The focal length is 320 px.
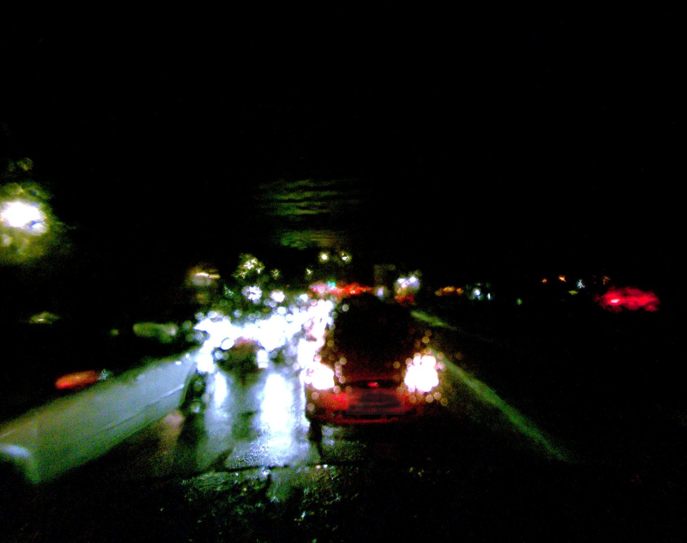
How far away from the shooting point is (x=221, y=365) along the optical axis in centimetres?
808

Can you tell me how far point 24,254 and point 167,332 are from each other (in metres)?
11.7

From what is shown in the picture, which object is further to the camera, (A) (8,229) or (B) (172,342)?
(A) (8,229)

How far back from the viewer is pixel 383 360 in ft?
13.0

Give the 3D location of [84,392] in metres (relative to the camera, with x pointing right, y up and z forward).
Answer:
(-2.04, -0.97, 2.67)

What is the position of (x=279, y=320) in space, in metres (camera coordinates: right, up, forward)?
(-1.84, -1.44, 9.52)

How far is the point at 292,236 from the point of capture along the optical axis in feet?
63.0

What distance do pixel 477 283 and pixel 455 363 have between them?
58.2 metres

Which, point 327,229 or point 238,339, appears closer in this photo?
point 238,339

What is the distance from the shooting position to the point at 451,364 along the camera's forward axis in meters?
6.69

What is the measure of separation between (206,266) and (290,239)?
8.58 metres

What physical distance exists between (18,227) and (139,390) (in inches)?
504

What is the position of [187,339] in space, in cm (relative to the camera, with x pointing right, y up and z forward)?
(-214, -95, 459)

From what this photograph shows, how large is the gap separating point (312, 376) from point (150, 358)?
1974 millimetres

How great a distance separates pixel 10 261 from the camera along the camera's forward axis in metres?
11.8

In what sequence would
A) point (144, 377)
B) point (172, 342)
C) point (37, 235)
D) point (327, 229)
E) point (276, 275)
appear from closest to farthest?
point (144, 377)
point (172, 342)
point (37, 235)
point (327, 229)
point (276, 275)

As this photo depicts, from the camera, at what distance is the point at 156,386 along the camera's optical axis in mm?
3627

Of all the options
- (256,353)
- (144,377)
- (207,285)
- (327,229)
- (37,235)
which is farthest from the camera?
(207,285)

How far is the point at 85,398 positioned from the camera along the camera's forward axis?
2615 mm

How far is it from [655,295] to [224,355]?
27.0ft

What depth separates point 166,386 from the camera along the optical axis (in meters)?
3.83

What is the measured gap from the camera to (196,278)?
22974mm

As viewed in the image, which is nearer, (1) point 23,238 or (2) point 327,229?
(1) point 23,238
